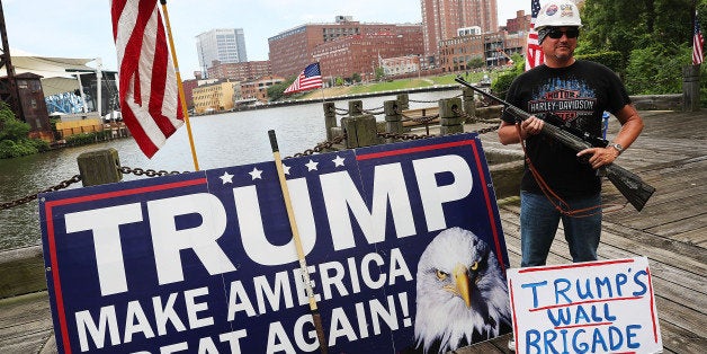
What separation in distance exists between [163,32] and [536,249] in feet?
12.3

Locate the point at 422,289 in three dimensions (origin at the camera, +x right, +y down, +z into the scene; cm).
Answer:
(42, 69, 290)

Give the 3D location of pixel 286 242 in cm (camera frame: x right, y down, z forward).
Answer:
(-40, 39, 279)

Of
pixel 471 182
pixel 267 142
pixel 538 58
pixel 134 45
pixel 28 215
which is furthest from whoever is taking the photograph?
pixel 267 142

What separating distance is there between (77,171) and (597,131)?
33.8 m

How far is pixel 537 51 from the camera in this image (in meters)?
7.30

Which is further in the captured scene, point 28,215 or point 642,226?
point 28,215

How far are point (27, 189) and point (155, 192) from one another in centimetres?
2619

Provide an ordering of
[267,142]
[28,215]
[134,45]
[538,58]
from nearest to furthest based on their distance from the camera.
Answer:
1. [134,45]
2. [538,58]
3. [28,215]
4. [267,142]

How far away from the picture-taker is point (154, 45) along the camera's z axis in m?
4.39

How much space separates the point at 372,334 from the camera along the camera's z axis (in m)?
2.82

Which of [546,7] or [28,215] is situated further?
[28,215]

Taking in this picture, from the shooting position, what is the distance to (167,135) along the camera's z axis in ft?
15.9

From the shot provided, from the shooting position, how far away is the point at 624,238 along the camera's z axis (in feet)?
15.4

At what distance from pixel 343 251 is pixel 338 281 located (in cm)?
18

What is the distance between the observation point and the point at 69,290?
102 inches

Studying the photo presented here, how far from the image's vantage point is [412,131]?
18.0 meters

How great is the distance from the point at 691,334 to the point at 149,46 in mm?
4770

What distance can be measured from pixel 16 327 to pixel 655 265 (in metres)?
5.49

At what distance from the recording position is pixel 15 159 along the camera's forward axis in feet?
150

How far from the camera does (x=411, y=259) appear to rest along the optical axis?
9.58 feet

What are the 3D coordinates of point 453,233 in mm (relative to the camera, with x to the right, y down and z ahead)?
(632, 361, 2998)

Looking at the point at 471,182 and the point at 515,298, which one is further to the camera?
the point at 471,182
